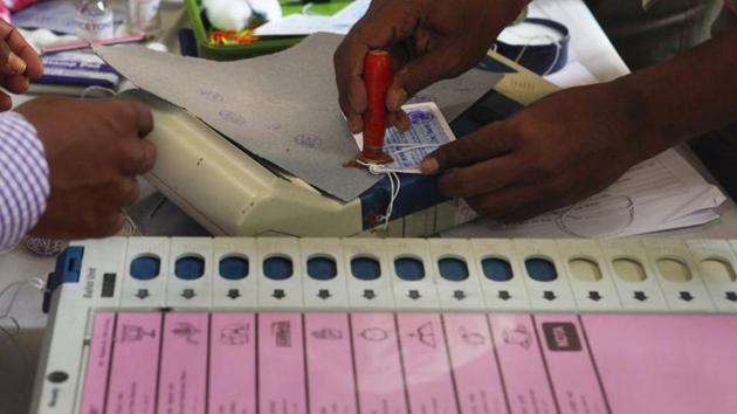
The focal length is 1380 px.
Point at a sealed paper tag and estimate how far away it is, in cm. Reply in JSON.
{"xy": [413, 139], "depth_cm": 99.1}
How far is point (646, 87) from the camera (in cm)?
98.0
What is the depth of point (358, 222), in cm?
92.4
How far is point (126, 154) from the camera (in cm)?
83.7
